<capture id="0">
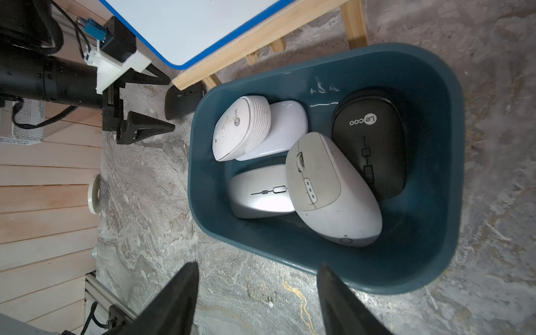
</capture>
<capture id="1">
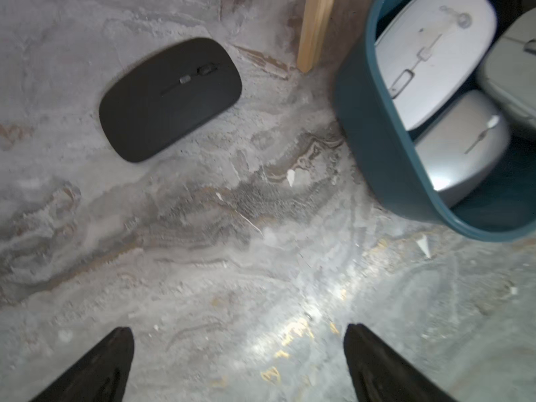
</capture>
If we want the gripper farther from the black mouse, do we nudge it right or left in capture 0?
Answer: left
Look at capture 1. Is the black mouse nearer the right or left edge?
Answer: left
